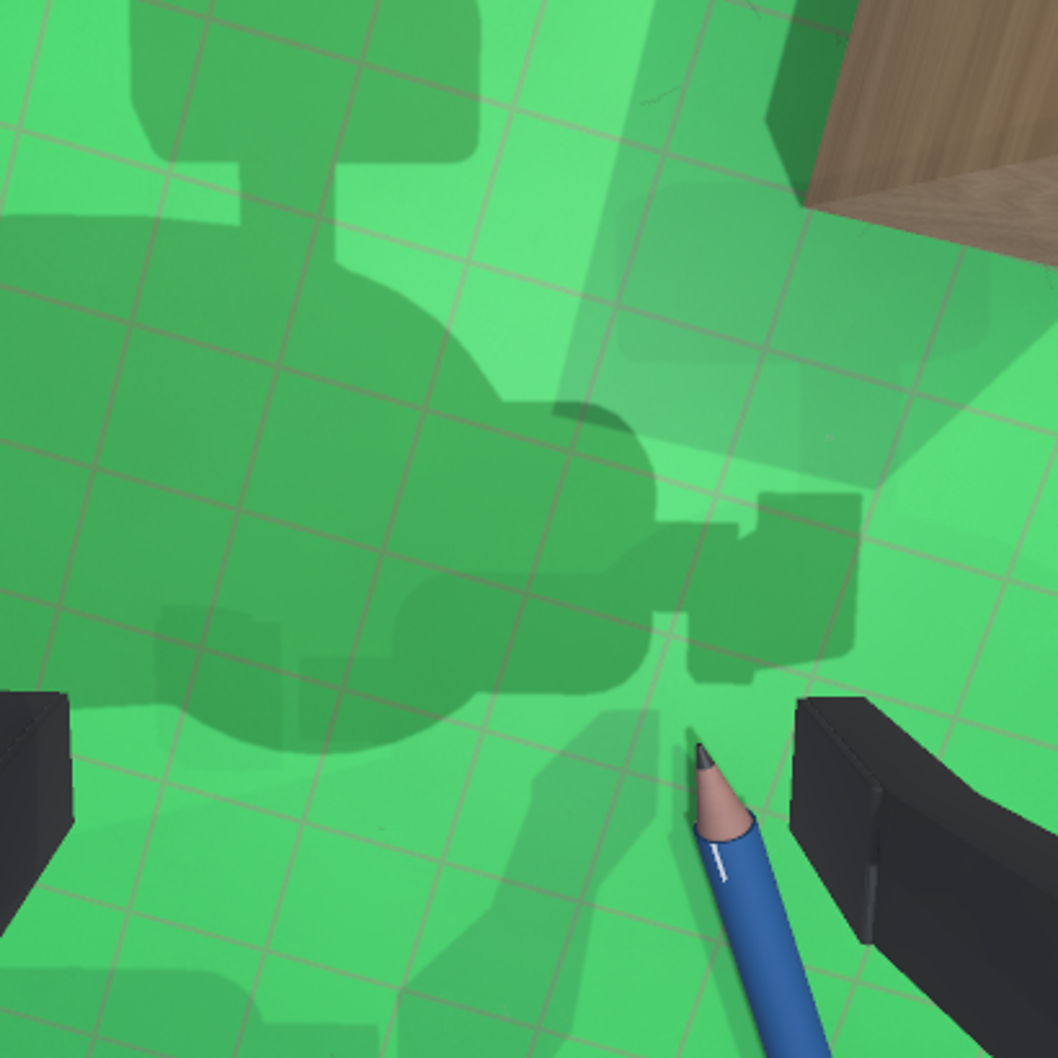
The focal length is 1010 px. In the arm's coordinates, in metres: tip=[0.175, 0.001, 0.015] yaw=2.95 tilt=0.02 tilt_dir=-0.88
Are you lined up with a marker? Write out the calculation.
Marker: at (765, 950)
Going straight down, the gripper lands at: (436, 651)
Error right in the picture ≈ 0.056 m
Error up in the picture ≈ -0.048 m
Picture right, in the arm's axes = (cos(yaw), sin(yaw)) = (cos(2.95), sin(2.95)) = (-0.982, 0.190)
Picture up, in the arm's axes = (-sin(yaw), cos(yaw)) = (-0.190, -0.982)
Move = error right * picture right + error up * picture up = 0.056 * (-0.982, 0.190) + (-0.048) * (-0.190, -0.982) = (-0.046, 0.058) m
Target = tip + move = (0.175, 0.001) + (-0.046, 0.058) = (0.129, 0.059) m
Length of the move = sqrt((-0.046)^2 + 0.058^2) = 0.074 m
Lined up (within 0.02 m)? 0.074 >= 0.02, so no
